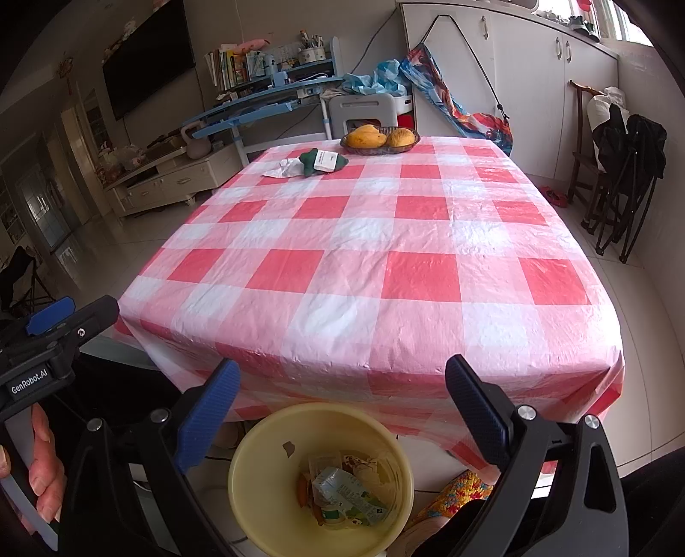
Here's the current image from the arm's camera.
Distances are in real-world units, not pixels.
What's the straight distance from point 368,367 over to point 222,103? No need to be exact. Say it as you would aloud. -> one thousand five hundred ninety-six millimetres
What's the straight distance from point 262,489 over to point 216,133? No need to be exact. Say it as you would aloud. -> one thousand eight hundred seventy millimetres
What's the straight distance from point 270,157 over to point 263,349? No need to be exact. Say it as you would aloud. -> four hundred forty-nine millimetres
depth from camera for point 368,367
No need to be exact. Say it as you would aloud. -> one hundred forty-six millimetres
Camera distance of point 552,320? No need to be exact. Say it as you would aloud. -> one hundred thirty-five millimetres
Which is closer: point 216,133, point 270,157? -> point 270,157
distance from camera to point 222,103? No need to be exact. Say it as you would aloud. -> one thousand ninety-six millimetres
How much distance separates the camera from point 263,349? No need to be exact. Say it as you would aloud. -> one hundred sixty-four millimetres
